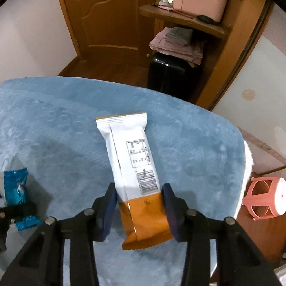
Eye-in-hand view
Q: Depth reading at the blue plush cover at (x=62, y=132) (cm)?
A: 14.9 centimetres.
Q: Find the depth of the black case at (x=170, y=72). (in cm)
A: About 65.5 centimetres.
Q: Which is the far one, the point at (x=66, y=237) or the point at (x=47, y=57)?
A: The point at (x=47, y=57) is the more distant one.
